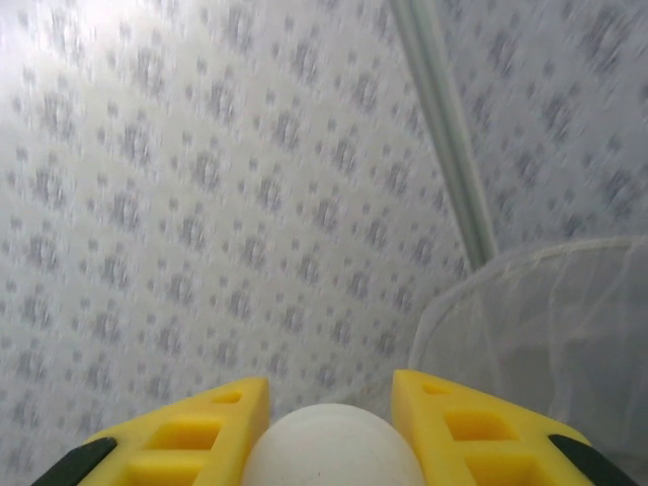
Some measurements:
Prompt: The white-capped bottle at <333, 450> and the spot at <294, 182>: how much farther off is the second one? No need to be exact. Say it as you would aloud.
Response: Four hundred eighty-two millimetres

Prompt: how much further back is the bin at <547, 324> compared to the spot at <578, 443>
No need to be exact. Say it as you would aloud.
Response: Two hundred eighty-two millimetres

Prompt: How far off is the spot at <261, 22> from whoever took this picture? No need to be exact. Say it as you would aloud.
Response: Four hundred sixty-six millimetres

